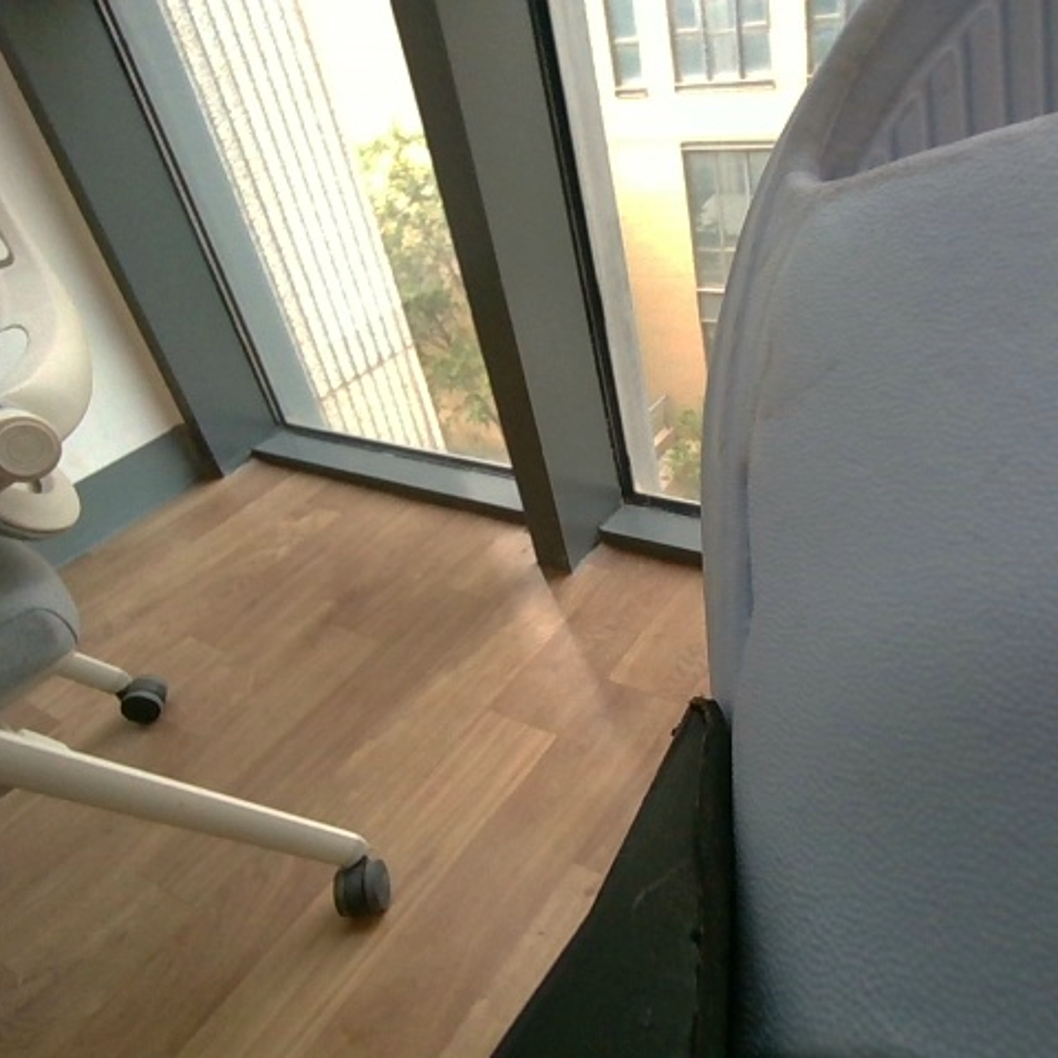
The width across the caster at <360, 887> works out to 0.049 metres.
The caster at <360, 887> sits 0.784 metres from the camera.
